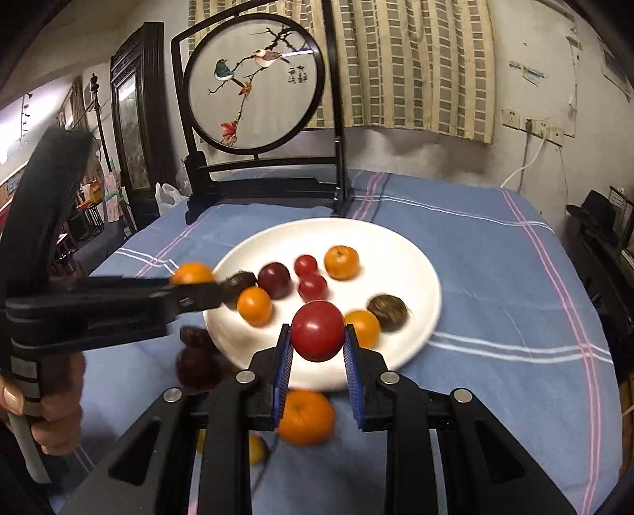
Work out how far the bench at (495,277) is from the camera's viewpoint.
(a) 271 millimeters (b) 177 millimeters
a
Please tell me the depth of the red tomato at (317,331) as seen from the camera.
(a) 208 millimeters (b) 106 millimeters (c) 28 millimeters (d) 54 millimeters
b
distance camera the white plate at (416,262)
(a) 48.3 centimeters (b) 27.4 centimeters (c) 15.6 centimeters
b
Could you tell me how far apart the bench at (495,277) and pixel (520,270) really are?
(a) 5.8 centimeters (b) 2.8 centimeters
a
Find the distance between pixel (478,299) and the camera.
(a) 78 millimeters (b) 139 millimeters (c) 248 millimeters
c
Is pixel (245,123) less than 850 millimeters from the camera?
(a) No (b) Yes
b
